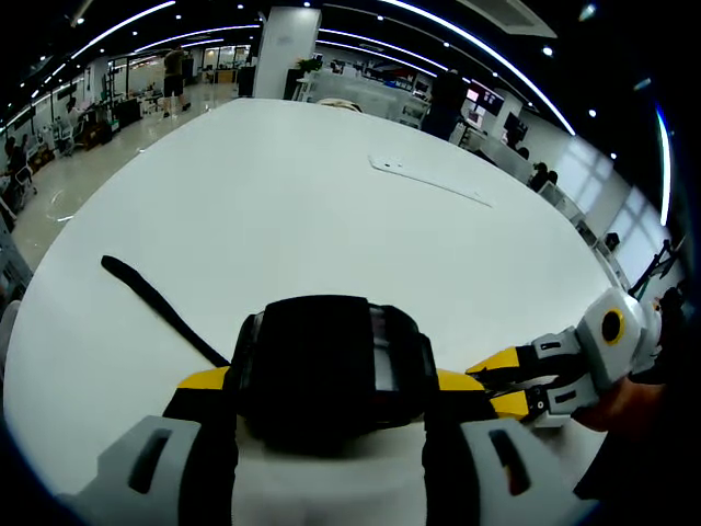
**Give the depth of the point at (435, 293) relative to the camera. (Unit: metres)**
0.206 meters from the camera.

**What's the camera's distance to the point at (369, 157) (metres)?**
I'd say 0.401 meters.

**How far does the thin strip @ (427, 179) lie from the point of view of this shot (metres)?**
Estimated at 0.403 meters.

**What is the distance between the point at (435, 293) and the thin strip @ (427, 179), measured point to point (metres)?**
That's roughly 0.288 meters.

